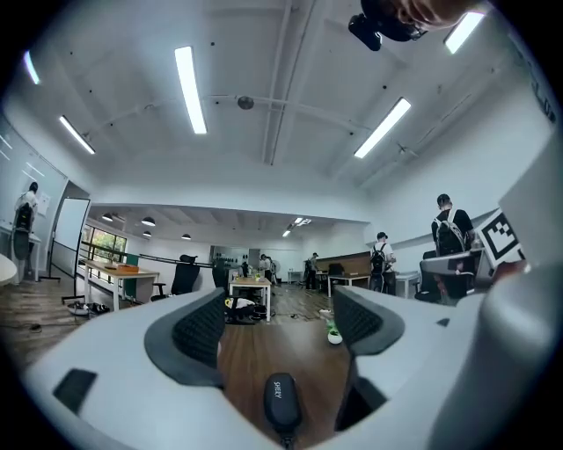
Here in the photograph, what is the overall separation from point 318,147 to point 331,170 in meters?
0.799

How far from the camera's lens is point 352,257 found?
4.053 meters

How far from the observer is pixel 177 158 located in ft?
8.561

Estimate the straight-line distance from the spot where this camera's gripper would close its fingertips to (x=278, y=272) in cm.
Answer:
539.5

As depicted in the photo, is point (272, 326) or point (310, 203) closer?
point (272, 326)

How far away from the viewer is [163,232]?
3977mm

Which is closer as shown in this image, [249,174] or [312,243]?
[249,174]

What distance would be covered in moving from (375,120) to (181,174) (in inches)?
162.72

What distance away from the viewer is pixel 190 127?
6.787 ft

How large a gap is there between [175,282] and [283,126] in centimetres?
329.3

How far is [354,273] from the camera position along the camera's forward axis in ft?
12.672

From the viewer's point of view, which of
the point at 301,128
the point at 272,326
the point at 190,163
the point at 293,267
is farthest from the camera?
the point at 293,267

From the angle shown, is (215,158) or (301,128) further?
(215,158)

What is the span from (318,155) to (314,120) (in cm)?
87.7

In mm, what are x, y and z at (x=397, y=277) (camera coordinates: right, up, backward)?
(2315, -1048, -2002)

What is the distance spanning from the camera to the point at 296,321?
223.3 cm

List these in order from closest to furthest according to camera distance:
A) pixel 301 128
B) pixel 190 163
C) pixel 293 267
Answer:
pixel 301 128, pixel 190 163, pixel 293 267

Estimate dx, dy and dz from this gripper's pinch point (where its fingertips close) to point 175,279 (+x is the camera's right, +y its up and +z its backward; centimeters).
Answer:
(-175.8, -86.9, -168.4)

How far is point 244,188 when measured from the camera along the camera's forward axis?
2.741m

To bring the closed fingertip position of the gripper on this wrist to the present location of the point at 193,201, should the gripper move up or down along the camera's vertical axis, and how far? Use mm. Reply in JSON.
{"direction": "up", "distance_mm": 524}

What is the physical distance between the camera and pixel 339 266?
4.581 metres

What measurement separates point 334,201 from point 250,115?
8.541 feet

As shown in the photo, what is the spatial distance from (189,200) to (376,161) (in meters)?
4.289

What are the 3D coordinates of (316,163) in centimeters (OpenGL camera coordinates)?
(90.4, 152.5, -304.7)

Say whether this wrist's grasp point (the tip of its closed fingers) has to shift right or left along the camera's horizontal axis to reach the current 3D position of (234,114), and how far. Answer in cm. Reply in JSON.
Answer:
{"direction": "left", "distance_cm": 83.9}

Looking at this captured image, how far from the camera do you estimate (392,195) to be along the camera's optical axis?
2.559 metres

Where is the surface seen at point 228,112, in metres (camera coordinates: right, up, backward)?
(-0.936, 2.051, -1.891)
